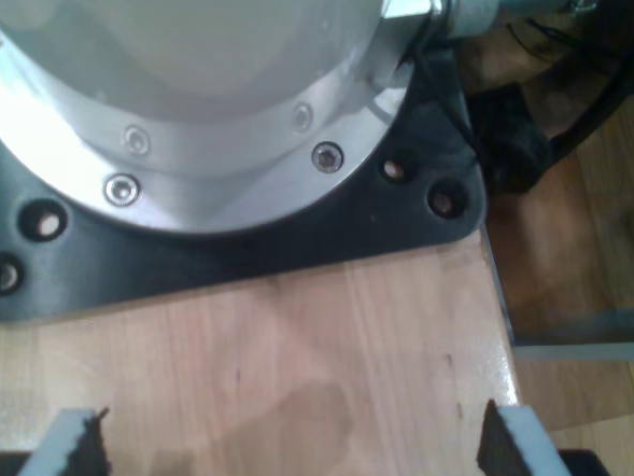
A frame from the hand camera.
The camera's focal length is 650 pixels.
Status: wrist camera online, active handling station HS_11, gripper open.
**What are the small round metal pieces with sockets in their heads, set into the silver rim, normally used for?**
Fastening parts together

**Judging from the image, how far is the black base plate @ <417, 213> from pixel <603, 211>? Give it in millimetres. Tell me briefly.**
The distance is about 1018 millimetres.

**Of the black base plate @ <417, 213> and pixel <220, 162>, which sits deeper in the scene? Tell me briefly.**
The farther one is the black base plate @ <417, 213>.

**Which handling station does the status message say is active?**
The active handling station is HS_11.

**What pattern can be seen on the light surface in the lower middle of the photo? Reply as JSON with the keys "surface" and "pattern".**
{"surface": "light tabletop", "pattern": "wood grain"}

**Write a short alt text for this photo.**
Silver machine base bolted over a wooden surface

